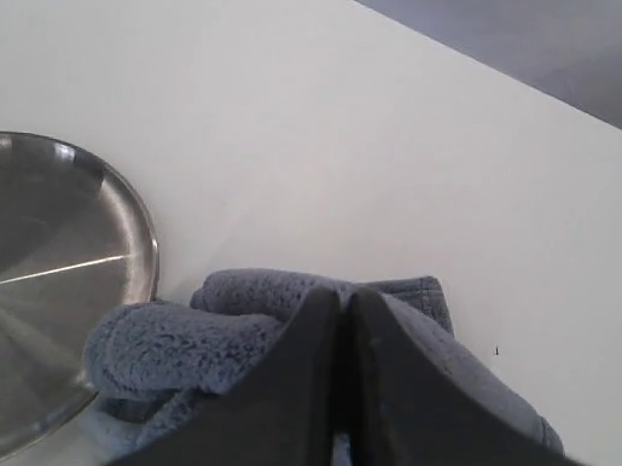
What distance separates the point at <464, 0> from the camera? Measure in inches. I'd estimate 44.1 in.
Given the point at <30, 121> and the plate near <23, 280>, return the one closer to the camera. The plate near <23, 280> is closest.
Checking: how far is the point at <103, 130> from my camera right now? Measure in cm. Roughly 54.1 cm from the viewpoint.
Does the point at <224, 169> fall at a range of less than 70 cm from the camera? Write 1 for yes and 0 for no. 1
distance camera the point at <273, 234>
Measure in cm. It's 51.0 cm away.
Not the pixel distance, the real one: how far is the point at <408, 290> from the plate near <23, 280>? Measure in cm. Looks like 28.7 cm.
